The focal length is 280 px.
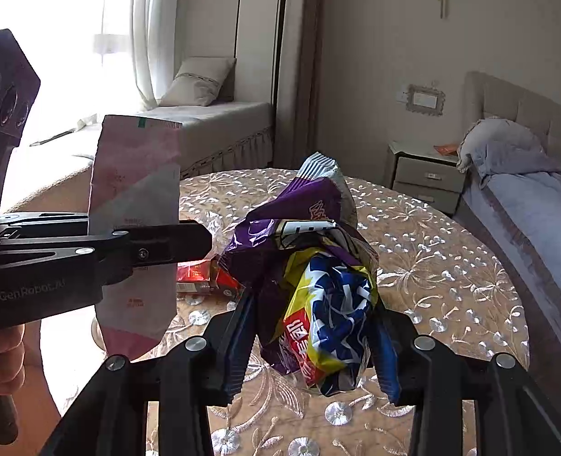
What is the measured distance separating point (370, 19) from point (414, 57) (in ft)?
1.31

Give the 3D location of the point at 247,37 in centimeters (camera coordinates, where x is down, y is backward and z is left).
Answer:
(-109.4, -134.9, 21.8)

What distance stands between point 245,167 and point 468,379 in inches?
48.48

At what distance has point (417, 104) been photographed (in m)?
1.62

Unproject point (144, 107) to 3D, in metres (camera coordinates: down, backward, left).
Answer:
(-0.686, -1.387, 0.808)

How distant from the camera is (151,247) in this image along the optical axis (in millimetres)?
115

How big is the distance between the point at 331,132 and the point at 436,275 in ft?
5.54

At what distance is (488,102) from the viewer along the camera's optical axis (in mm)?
1354

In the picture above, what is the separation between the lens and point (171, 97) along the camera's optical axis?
4.642 feet

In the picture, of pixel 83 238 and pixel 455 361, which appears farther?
pixel 83 238

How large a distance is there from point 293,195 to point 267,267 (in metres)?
0.04

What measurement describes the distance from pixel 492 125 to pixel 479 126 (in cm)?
9.6

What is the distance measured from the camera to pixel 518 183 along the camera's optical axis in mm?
976

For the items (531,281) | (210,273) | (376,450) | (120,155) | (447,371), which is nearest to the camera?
(447,371)

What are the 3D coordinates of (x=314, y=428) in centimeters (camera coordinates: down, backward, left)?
(16.9, -19.1, -2.3)

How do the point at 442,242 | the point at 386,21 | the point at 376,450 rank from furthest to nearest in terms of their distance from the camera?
the point at 386,21 > the point at 442,242 > the point at 376,450

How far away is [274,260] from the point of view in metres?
0.11

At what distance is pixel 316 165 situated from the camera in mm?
140

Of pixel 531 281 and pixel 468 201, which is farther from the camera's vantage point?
pixel 468 201

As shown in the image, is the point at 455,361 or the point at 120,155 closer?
the point at 455,361

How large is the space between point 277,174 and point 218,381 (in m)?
0.68

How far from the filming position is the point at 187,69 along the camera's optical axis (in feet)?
4.74

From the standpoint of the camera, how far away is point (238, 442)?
0.583 ft
